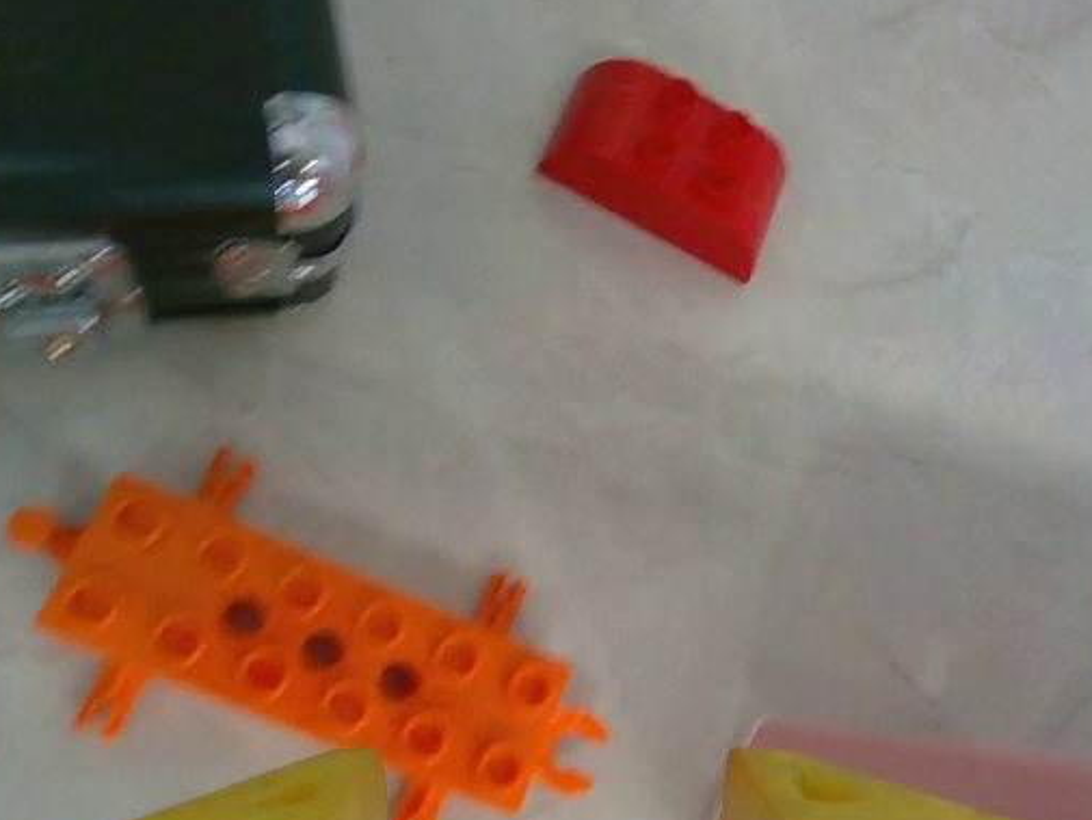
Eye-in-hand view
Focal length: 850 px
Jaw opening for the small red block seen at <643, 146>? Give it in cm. I'd say 3.5 cm.
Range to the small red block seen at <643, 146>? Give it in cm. About 20.6 cm from the camera.
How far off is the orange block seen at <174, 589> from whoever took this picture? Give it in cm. The depth is 15.4 cm.
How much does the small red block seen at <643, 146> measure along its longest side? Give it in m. I'd put the small red block seen at <643, 146> at 0.059 m.
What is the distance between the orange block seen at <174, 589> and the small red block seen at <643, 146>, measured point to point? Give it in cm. About 14.6 cm apart.
